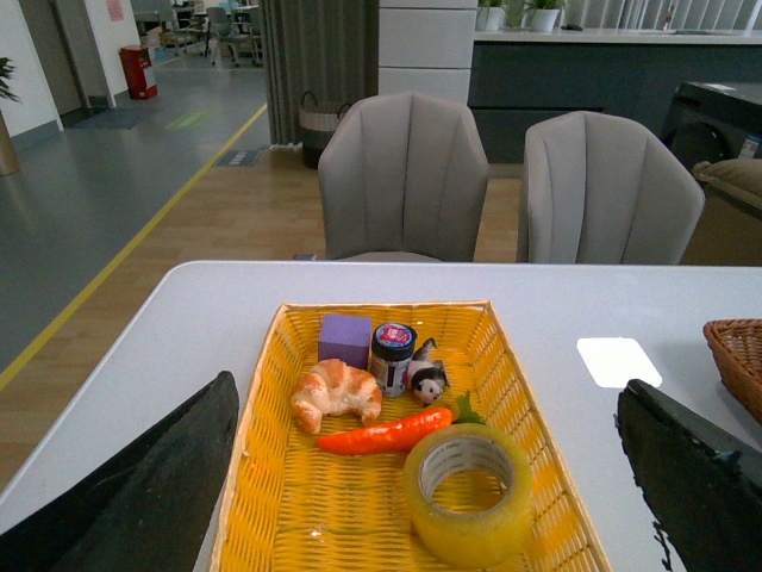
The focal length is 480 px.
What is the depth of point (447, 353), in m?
0.611
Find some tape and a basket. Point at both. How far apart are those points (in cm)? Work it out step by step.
Tape: pixel (482, 539), depth ≈ 36.0 cm
Basket: pixel (734, 340), depth ≈ 59.8 cm
Difference in the image plane ≈ 39.3 cm
Depth difference = 59.8 - 36.0 = 23.8 cm
Total distance = √(difference in the image plane² + depth difference²) = √(39.3² + 23.8²) = 45.9 cm
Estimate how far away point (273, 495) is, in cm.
42.4
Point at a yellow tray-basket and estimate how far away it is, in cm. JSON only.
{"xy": [305, 507], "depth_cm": 42.9}
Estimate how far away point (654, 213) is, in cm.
116.8
